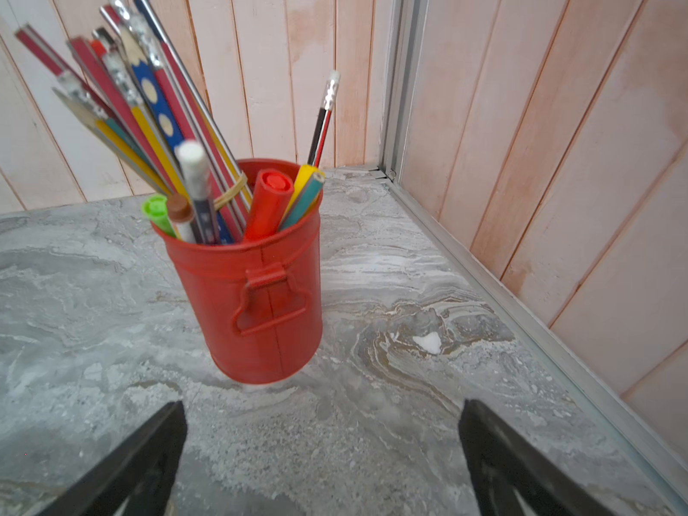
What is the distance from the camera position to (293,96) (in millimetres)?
419

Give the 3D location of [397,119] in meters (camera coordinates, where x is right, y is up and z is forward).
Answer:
(0.083, 0.205, 0.463)

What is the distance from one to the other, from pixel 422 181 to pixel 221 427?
39.0 cm

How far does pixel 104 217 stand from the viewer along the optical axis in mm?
349

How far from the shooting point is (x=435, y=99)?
0.393 metres

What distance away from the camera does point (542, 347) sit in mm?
239

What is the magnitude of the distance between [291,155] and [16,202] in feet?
1.253

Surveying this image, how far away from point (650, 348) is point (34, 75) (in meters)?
0.644

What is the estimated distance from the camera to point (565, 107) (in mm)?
250

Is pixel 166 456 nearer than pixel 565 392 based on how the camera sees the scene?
Yes

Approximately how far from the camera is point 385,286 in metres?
0.277

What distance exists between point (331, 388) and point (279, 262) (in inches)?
4.10

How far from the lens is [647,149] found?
20.6 centimetres

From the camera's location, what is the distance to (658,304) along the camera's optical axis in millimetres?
219

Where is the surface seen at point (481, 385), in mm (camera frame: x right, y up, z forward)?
(95, -83, 209)

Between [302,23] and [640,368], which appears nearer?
[640,368]

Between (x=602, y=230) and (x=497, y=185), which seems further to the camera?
(x=497, y=185)

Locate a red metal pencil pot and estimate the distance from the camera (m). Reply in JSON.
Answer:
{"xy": [259, 303], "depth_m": 0.149}
